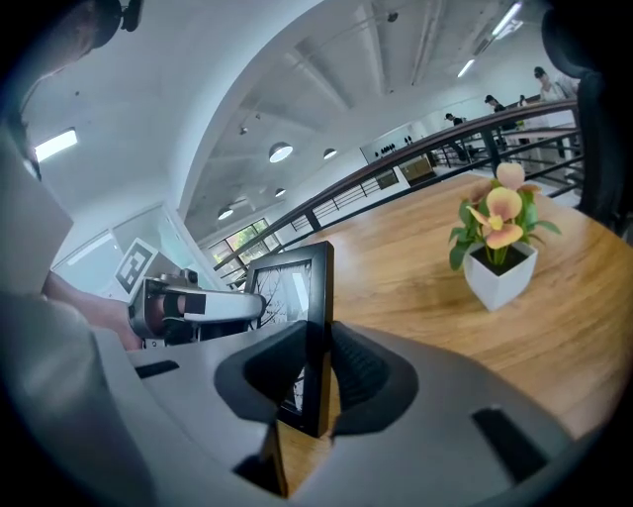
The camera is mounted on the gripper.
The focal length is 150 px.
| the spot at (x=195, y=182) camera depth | 159 centimeters |
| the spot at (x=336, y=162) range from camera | 542 centimeters |
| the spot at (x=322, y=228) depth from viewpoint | 108 centimeters |
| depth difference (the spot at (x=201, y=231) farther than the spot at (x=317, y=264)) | 379 centimeters |
